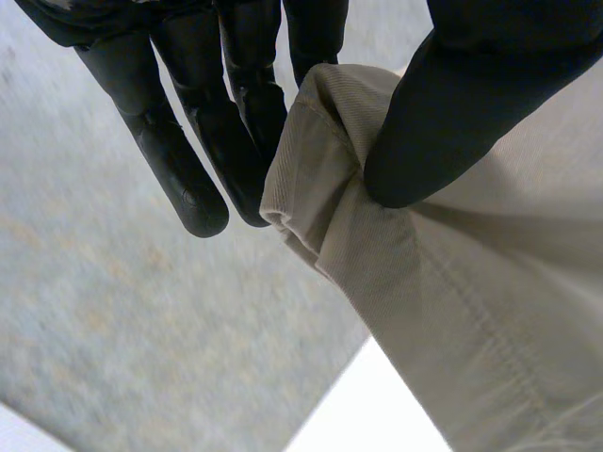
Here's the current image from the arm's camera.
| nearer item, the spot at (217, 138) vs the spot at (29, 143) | the spot at (217, 138) |
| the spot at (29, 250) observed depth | 59.1 centimeters |
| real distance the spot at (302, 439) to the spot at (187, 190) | 66.4 centimeters |
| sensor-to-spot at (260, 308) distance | 67.5 centimeters |
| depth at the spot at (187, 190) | 11.9 centimeters |
